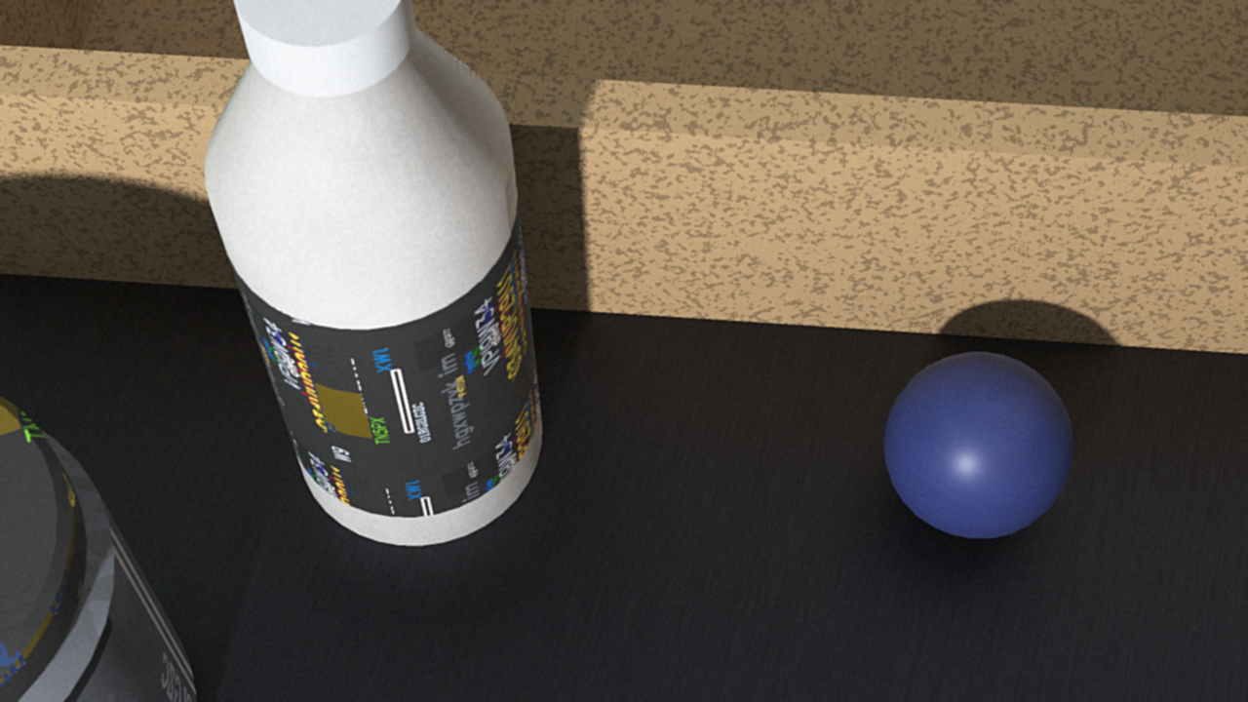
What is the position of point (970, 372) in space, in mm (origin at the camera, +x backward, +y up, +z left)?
(-421, -5, -77)

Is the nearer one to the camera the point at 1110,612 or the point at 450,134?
the point at 450,134

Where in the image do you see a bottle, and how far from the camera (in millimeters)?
[380, 265], 349 millimeters

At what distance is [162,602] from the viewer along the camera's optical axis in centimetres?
44.0

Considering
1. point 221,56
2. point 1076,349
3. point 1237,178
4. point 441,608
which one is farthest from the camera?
point 221,56

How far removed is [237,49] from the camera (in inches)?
20.59

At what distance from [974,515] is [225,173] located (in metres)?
0.180

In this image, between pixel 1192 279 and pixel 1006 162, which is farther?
pixel 1192 279

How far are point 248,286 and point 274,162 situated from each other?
37 millimetres

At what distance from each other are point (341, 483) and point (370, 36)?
0.137 metres

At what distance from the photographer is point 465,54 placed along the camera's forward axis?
52.1 centimetres

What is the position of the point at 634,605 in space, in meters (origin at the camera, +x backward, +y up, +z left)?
(-0.438, -0.059, -0.002)

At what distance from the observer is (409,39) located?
33.1cm

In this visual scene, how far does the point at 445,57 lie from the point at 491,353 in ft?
0.224

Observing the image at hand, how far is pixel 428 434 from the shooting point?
40.3 cm

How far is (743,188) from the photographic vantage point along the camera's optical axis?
1.411 feet

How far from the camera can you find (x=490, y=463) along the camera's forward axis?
42.8 cm

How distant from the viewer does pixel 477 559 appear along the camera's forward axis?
445 millimetres
